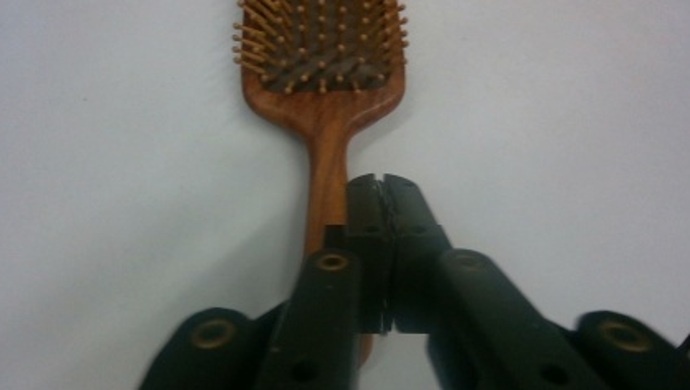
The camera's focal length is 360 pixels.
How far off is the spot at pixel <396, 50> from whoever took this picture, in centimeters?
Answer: 18.2 centimeters
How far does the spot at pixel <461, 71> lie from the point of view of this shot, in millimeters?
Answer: 202 millimeters
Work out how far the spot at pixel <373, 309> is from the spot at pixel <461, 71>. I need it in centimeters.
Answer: 16.7 centimeters
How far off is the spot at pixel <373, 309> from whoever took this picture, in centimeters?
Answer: 7.8 centimeters
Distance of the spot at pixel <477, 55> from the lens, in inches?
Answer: 8.1 inches
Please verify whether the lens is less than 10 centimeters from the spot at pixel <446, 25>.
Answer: No
